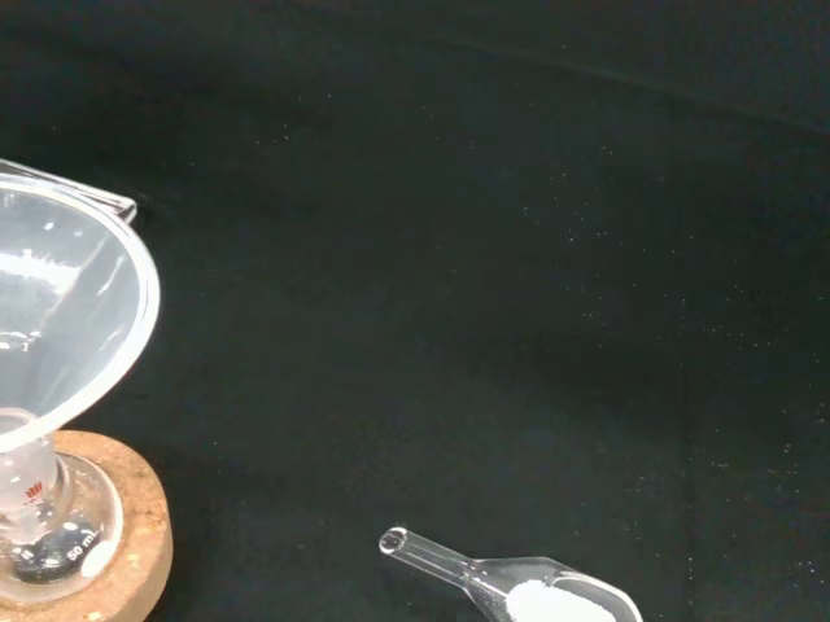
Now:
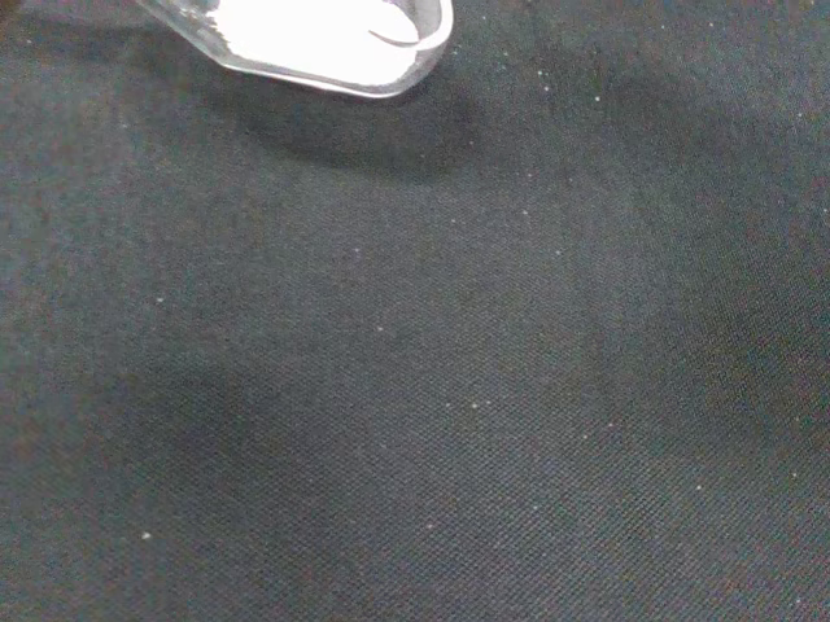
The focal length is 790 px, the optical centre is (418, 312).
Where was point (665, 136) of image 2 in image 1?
out of view
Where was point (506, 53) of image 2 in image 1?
out of view
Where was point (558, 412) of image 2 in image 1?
out of view
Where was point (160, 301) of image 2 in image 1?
out of view
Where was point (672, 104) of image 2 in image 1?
out of view
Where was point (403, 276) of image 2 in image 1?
out of view
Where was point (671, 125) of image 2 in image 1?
out of view
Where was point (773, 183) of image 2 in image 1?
out of view
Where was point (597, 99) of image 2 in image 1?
out of view
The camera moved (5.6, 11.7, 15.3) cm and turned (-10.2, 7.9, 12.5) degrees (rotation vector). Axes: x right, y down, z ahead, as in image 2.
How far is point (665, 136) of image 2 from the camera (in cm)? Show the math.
In image 1: out of view, so can't triangulate
Depth by eye ≈ 18.6 cm
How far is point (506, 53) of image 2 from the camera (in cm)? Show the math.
In image 1: out of view, so can't triangulate
Depth by eye ≈ 19.2 cm
